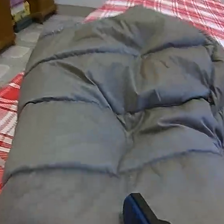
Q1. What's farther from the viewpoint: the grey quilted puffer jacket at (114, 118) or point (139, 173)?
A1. The grey quilted puffer jacket at (114, 118).

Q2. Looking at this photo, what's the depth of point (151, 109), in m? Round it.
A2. 0.19m.

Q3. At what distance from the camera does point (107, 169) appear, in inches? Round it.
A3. 6in.

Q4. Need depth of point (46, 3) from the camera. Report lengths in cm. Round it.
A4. 204cm.

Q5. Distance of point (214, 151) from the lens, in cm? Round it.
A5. 17cm.

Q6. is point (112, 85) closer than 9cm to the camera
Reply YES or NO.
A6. NO.

